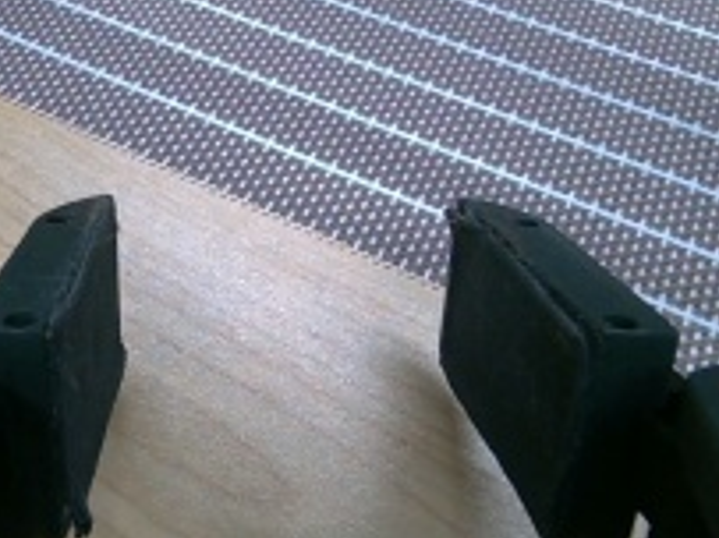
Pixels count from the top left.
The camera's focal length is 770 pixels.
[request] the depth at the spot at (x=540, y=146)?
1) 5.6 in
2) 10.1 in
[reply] 1
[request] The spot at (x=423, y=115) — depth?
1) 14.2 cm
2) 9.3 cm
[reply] 1
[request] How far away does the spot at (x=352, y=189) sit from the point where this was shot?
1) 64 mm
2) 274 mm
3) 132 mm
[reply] 3
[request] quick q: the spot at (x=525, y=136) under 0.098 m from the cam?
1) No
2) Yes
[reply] 1
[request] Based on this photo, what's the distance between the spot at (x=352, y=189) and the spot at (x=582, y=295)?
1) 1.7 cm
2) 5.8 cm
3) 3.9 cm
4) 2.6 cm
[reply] 2
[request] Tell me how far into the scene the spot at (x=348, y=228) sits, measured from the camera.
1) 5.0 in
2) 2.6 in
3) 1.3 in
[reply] 1
